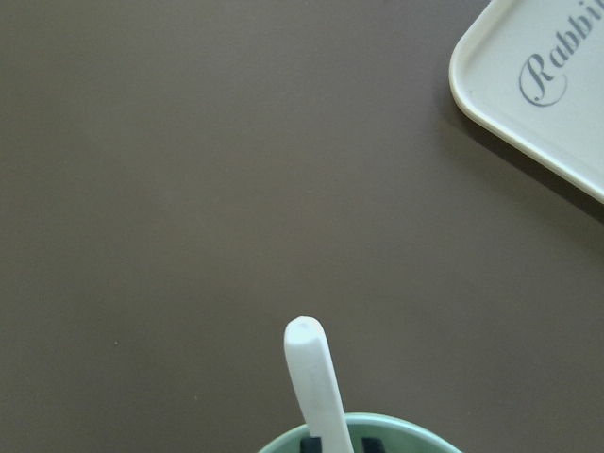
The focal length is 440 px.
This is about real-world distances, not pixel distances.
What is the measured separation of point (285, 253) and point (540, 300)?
14.0cm

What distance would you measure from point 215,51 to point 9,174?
17.2 centimetres

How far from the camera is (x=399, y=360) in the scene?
0.237 metres

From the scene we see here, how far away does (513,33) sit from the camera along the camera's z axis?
253 mm

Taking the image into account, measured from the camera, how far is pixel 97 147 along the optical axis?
30.0 cm

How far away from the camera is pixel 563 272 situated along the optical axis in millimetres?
228

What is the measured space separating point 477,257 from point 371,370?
85mm

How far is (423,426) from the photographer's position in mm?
229

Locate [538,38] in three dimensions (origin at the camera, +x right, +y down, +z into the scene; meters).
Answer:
(0.135, -0.107, 0.249)

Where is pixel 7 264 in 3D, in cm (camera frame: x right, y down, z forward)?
(-20.4, 2.7, 29.9)

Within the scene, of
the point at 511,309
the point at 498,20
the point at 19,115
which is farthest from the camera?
the point at 19,115

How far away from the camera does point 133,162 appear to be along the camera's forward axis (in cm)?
29.3

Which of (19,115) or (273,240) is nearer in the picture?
(273,240)

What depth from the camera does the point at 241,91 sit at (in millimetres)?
285

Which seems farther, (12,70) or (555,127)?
(12,70)

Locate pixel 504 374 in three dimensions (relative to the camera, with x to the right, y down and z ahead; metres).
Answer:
(0.104, 0.077, 0.225)

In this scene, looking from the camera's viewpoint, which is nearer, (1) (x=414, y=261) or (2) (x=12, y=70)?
(1) (x=414, y=261)

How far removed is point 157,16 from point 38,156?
130 millimetres

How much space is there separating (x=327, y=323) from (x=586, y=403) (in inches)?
5.30

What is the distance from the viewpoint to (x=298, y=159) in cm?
26.9

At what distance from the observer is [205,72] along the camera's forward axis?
11.56 inches

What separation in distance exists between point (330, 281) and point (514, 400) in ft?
0.368

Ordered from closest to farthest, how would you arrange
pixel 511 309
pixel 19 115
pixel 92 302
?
pixel 511 309 < pixel 92 302 < pixel 19 115
